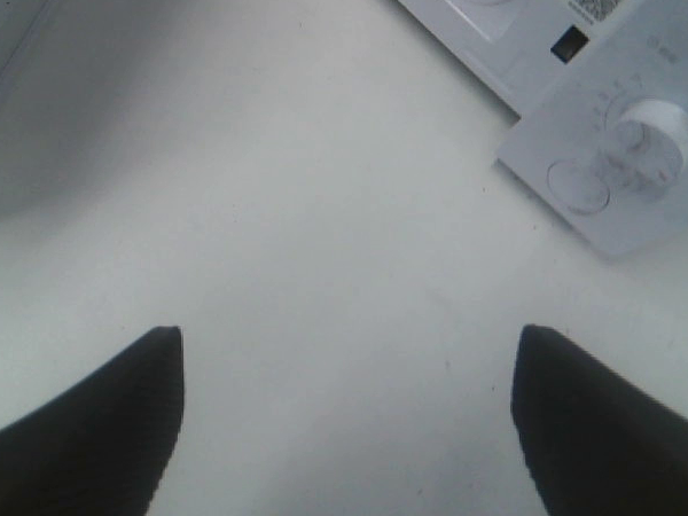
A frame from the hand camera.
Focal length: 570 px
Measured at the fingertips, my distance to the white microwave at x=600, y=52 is 20.1 centimeters.
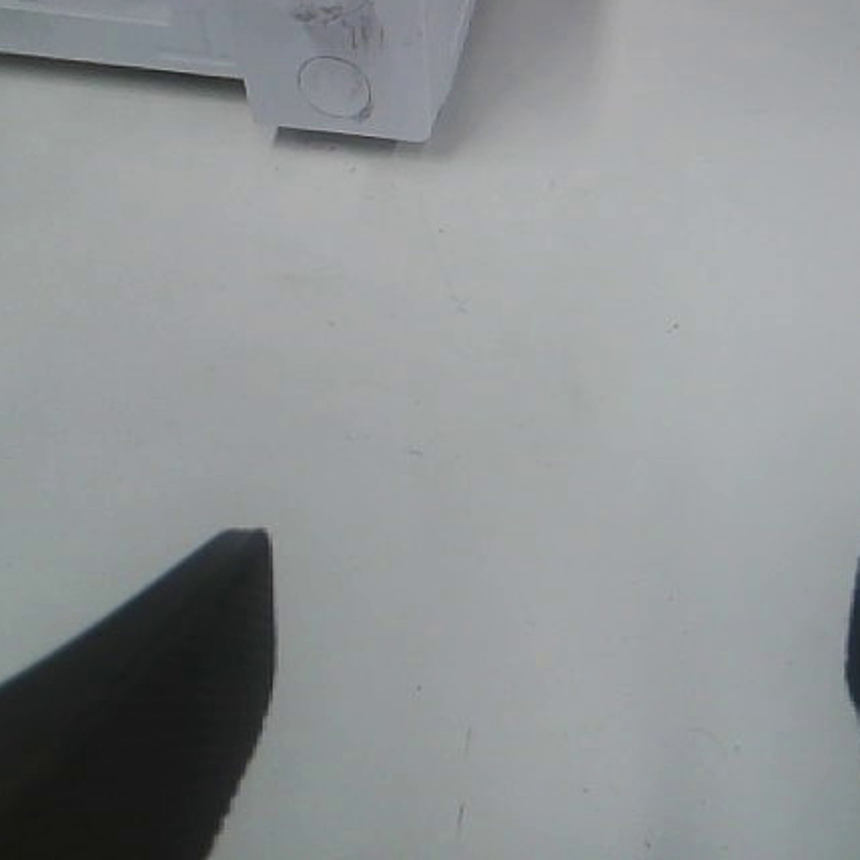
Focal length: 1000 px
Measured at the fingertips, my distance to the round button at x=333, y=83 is 42.0 centimeters.
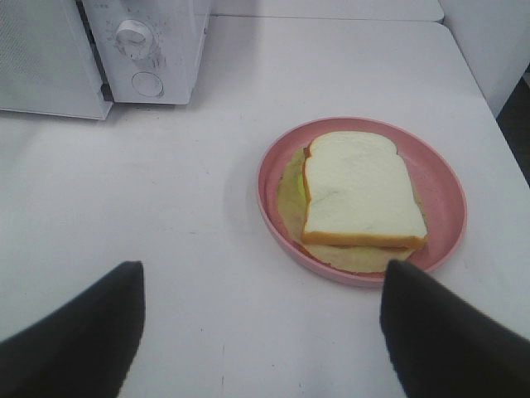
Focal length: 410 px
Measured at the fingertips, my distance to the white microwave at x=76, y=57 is 44.1 centimeters.
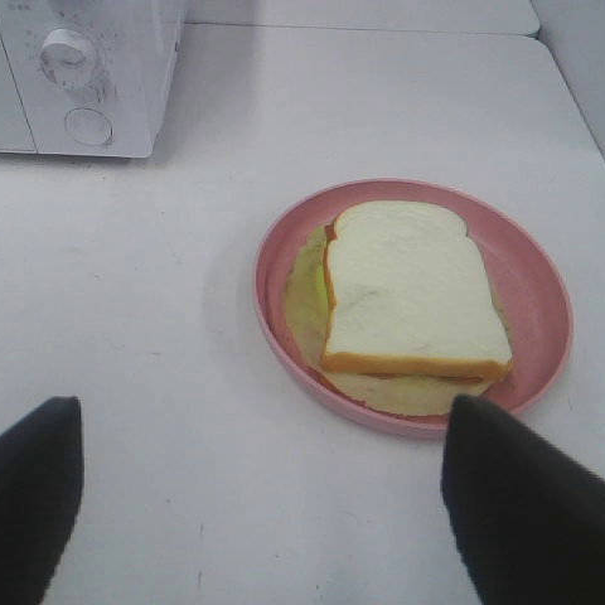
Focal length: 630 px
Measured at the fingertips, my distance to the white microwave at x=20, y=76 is 42.4 centimeters.
